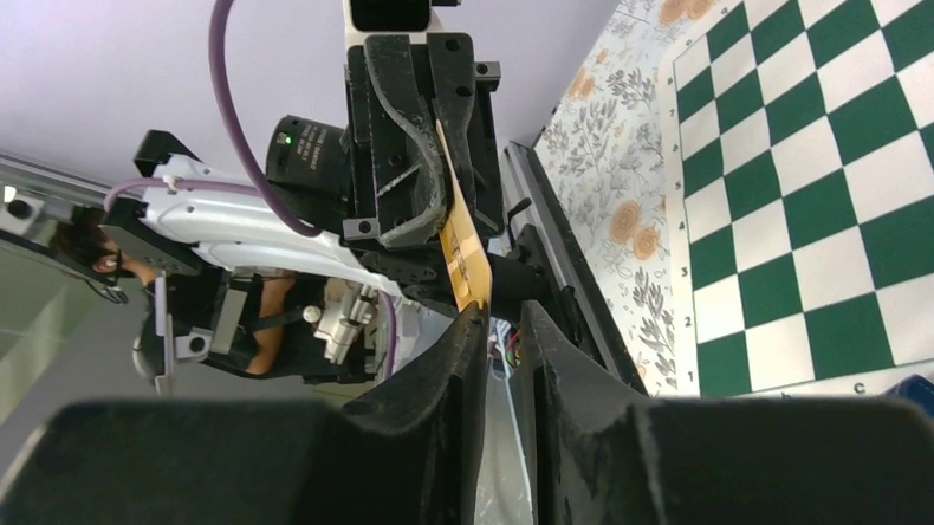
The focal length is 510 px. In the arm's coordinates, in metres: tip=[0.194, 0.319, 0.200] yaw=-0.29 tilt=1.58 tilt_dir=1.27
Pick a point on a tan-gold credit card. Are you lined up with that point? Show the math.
Tan-gold credit card: pixel (468, 265)
Going straight down, the gripper lands at: (889, 430)
Error right in the picture: about -0.017 m
Error up in the picture: about 0.026 m
Picture right, in the arm's axes = (cos(yaw), sin(yaw)) = (cos(-0.29), sin(-0.29)) = (0.958, -0.286)
Picture up, in the arm's axes = (-sin(yaw), cos(yaw)) = (0.286, 0.958)
Move = error right * picture right + error up * picture up = -0.017 * (0.958, -0.286) + 0.026 * (0.286, 0.958) = (-0.009, 0.030) m
Target = tip + move = (0.194, 0.319) + (-0.009, 0.030) = (0.185, 0.349) m
Length of the move = sqrt((-0.009)^2 + 0.030^2) = 0.031 m
Lined up (within 0.02 m)? 0.031 >= 0.02, so no
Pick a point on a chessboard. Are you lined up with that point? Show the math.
Chessboard: pixel (830, 88)
Going straight down, the gripper lands at: (889, 430)
Error right in the picture: about 0.058 m (as if seen from straight overhead; perspective puts the point's pixel left of the landing spot)
Error up in the picture: about 0.182 m
Picture right, in the arm's axes = (cos(yaw), sin(yaw)) = (cos(-0.29), sin(-0.29)) = (0.958, -0.286)
Picture up, in the arm's axes = (-sin(yaw), cos(yaw)) = (0.286, 0.958)
Move = error right * picture right + error up * picture up = 0.058 * (0.958, -0.286) + 0.182 * (0.286, 0.958) = (0.108, 0.158) m
Target = tip + move = (0.194, 0.319) + (0.108, 0.158) = (0.302, 0.477) m
Length of the move = sqrt(0.108^2 + 0.158^2) = 0.191 m
Lined up (within 0.02 m)? 0.191 >= 0.02, so no
